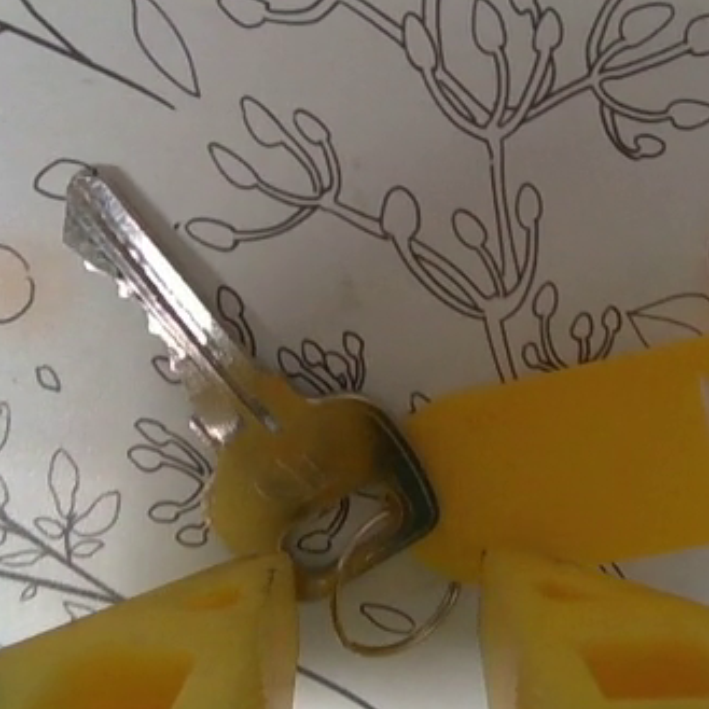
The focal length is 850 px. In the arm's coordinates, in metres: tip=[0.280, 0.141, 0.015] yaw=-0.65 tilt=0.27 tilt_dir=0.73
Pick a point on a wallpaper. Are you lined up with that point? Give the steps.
Wallpaper: pixel (498, 65)
Spot straight below the gripper: (387, 569)
Gap right in the image ≈ 0.012 m
Gap up in the image ≈ 0.057 m
Image right, in the arm's axes = (cos(yaw), sin(yaw)) = (cos(-0.65), sin(-0.65)) = (0.796, -0.605)
Image up, in the arm's axes = (-sin(yaw), cos(yaw)) = (0.605, 0.796)
Move = gap right × image right + gap up × image up = 0.012 × (0.796, -0.605) + 0.057 × (0.605, 0.796) = (0.044, 0.038) m
Target = tip + move = (0.280, 0.141) + (0.044, 0.038) = (0.324, 0.179) m
Length of the move = √(0.044² + 0.038²) = 0.058 m
Lined up (within 0.02 m)? 0.058 ≥ 0.02, so no
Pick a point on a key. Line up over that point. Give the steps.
Key: pixel (294, 453)
Spot straight below the gripper: (387, 569)
Gap right in the image ≈ -0.010 m
Gap up in the image ≈ 0.015 m
Image right, in the arm's axes = (cos(yaw), sin(yaw)) = (cos(-0.65), sin(-0.65)) = (0.796, -0.605)
Image up, in the arm's axes = (-sin(yaw), cos(yaw)) = (0.605, 0.796)
Move = gap right × image right + gap up × image up = -0.010 × (0.796, -0.605) + 0.015 × (0.605, 0.796) = (0.001, 0.018) m
Target = tip + move = (0.280, 0.141) + (0.001, 0.018) = (0.281, 0.159) m
Length of the move = √(0.001² + 0.018²) = 0.018 m
Already lined up (within 0.02 m)? 0.018 < 0.02, so yes
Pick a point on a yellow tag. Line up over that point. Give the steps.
Yellow tag: pixel (623, 457)
Spot straight below the gripper: (387, 569)
Gap right in the image ≈ 0.027 m
Gap up in the image ≈ 0.013 m
Image right, in the arm's axes = (cos(yaw), sin(yaw)) = (cos(-0.65), sin(-0.65)) = (0.796, -0.605)
Image up, in the arm's axes = (-sin(yaw), cos(yaw)) = (0.605, 0.796)
Move = gap right × image right + gap up × image up = 0.027 × (0.796, -0.605) + 0.013 × (0.605, 0.796) = (0.029, -0.006) m
Target = tip + move = (0.280, 0.141) + (0.029, -0.006) = (0.309, 0.135) m
Length of the move = √(0.029² + (-0.006)²) = 0.030 m
Already lined up (within 0.02 m)? 0.030 ≥ 0.02, so no
